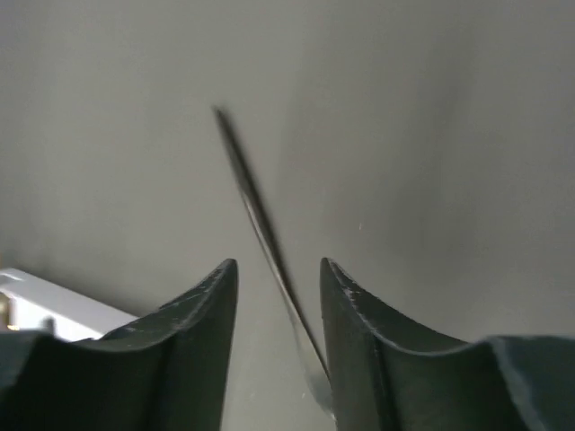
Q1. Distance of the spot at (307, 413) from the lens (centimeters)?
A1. From the viewpoint of this photo, the spot at (307, 413) is 21.0 cm away.

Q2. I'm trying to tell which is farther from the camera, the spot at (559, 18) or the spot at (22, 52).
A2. Seen from the camera, of the spot at (559, 18) and the spot at (22, 52) the further one is the spot at (22, 52).

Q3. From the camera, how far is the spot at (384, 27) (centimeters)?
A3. Along the camera's viewing axis, the spot at (384, 27) is 17.2 cm out.

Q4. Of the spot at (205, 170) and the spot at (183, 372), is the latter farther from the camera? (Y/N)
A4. N

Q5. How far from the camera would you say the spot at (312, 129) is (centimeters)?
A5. The image puts the spot at (312, 129) at a depth of 19.4 cm.

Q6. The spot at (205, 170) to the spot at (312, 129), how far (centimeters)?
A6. The spot at (205, 170) and the spot at (312, 129) sit about 7.8 cm from each other.

